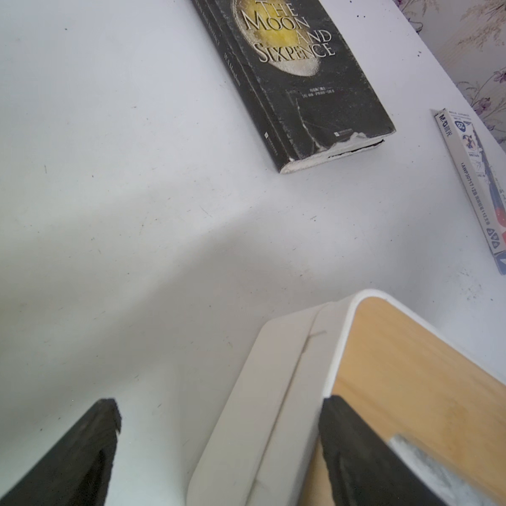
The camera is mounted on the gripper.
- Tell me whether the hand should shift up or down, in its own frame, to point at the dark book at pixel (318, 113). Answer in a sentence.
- You'd move up.
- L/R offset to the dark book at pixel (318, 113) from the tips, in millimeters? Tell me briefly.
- 89 mm right, roughly.
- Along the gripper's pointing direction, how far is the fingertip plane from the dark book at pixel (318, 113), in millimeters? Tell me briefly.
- About 223 mm along the axis.
